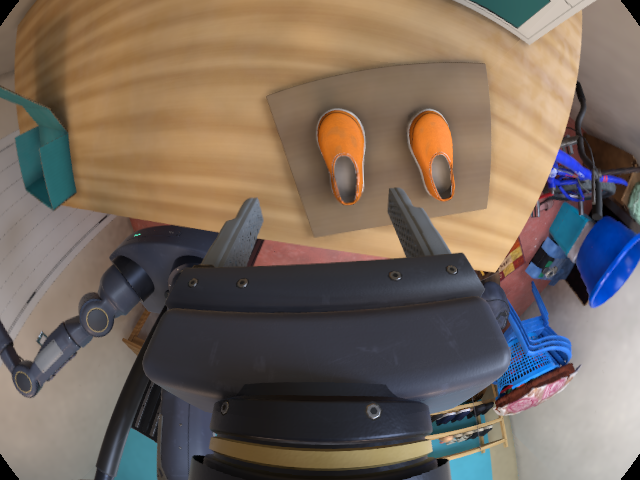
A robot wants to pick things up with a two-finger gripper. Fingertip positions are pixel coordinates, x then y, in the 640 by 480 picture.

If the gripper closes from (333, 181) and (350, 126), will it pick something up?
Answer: No

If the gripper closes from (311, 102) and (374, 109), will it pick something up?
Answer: No

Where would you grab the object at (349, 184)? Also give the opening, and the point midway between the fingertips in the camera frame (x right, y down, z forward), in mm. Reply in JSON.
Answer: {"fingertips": [[311, 154], [371, 156]], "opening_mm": 69, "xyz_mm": [24, -96, 249]}

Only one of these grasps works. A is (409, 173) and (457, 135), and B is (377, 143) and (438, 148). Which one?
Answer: A

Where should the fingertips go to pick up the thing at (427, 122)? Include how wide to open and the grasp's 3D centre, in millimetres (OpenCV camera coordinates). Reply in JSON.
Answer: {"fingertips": [[403, 160], [455, 151]], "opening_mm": 68, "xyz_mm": [128, -99, 236]}

